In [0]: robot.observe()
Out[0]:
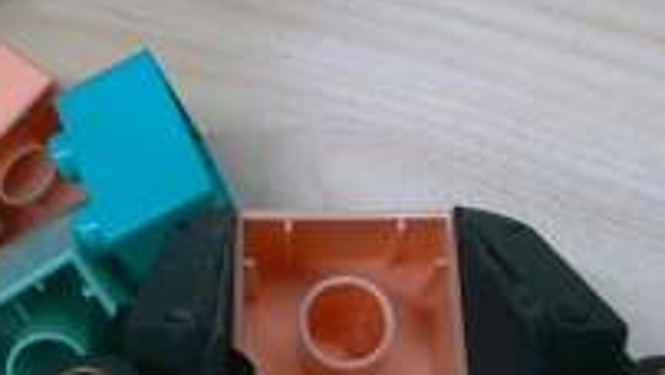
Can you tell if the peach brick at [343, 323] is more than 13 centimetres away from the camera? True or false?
false

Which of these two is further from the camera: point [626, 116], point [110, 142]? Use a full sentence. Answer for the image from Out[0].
Comparing point [110, 142] and point [626, 116], the more distant object is point [626, 116].

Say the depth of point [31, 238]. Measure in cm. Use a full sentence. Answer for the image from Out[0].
The range from the camera to point [31, 238] is 12.6 centimetres.

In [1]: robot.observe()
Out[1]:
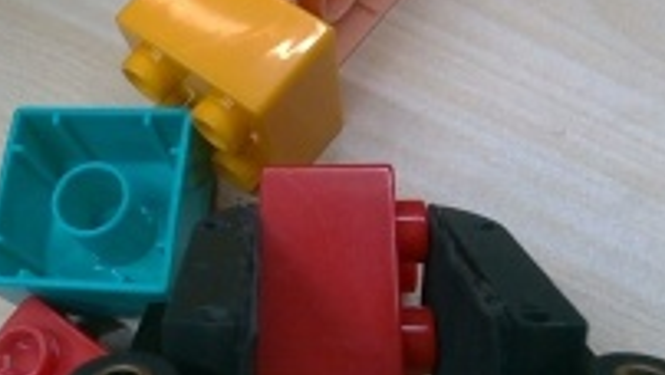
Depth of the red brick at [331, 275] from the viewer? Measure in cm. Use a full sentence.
The red brick at [331, 275] lies at roughly 8.9 centimetres from the camera.

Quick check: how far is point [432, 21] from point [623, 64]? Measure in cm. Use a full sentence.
The estimated distance from point [623, 64] to point [432, 21] is 3.8 centimetres.

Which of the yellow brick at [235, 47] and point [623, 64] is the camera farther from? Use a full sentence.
Comparing how far the yellow brick at [235, 47] and point [623, 64] are from the camera, the farther is point [623, 64].

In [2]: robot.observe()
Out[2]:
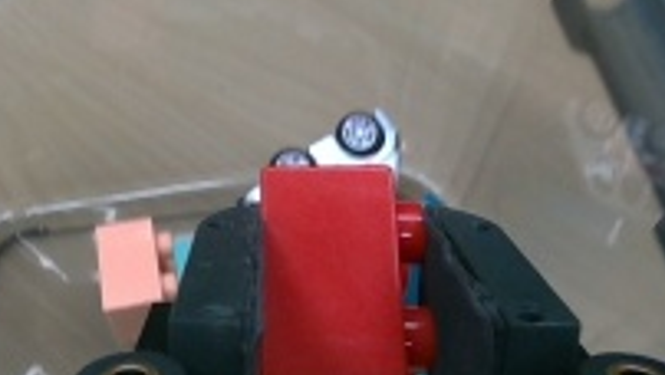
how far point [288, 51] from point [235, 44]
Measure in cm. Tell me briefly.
Straight-line distance, point [288, 51] to point [235, 44]: 1.9 centimetres.

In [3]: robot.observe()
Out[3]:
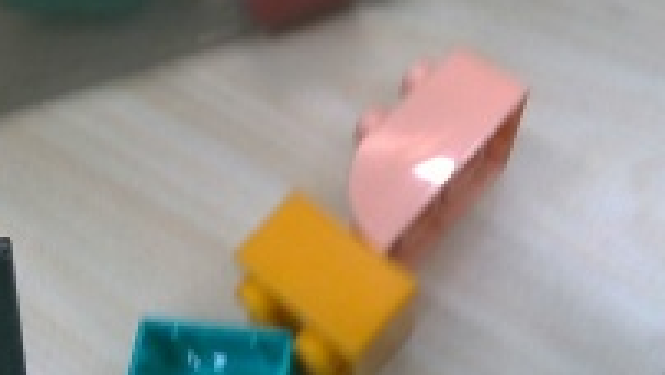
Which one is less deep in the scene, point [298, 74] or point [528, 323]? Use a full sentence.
Between point [298, 74] and point [528, 323], the one more in the foreground is point [528, 323].

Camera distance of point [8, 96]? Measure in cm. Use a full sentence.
The camera depth at point [8, 96] is 18.6 centimetres.

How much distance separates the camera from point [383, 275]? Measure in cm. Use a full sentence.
Seen from the camera, point [383, 275] lies at a depth of 13.5 centimetres.

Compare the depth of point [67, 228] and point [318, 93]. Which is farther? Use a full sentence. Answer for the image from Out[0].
When point [67, 228] and point [318, 93] are compared by camera distance, the farther is point [318, 93].

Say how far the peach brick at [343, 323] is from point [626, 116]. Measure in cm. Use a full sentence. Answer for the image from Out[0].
The real-world distance between the peach brick at [343, 323] and point [626, 116] is approximately 7.6 centimetres.

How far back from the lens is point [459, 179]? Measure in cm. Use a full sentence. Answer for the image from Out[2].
Point [459, 179] lies at roughly 28.2 centimetres from the camera.

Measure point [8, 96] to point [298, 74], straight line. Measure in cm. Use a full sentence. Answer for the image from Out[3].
The direct distance between point [8, 96] and point [298, 74] works out to 7.8 centimetres.

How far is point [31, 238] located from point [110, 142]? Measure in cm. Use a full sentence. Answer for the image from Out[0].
Going straight from point [31, 238] to point [110, 142] covers 2.6 centimetres.

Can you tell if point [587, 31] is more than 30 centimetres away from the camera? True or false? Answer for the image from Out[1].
false

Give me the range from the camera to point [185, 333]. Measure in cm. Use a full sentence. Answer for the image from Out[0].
Point [185, 333] is at a depth of 6.8 centimetres.

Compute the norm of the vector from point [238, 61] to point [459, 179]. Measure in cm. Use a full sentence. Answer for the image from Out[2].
In the real scene, point [238, 61] and point [459, 179] are separated by 9.6 centimetres, point to point.

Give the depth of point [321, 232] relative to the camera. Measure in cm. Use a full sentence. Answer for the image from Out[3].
The distance from the camera to point [321, 232] is 14.0 centimetres.

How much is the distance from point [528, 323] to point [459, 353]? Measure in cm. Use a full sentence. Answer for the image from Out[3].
The distance from point [528, 323] to point [459, 353] is 1.7 centimetres.

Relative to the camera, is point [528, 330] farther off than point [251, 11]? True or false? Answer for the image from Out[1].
false

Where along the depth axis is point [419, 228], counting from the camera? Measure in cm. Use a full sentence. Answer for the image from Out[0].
The estimated depth of point [419, 228] from the camera is 9.6 centimetres.

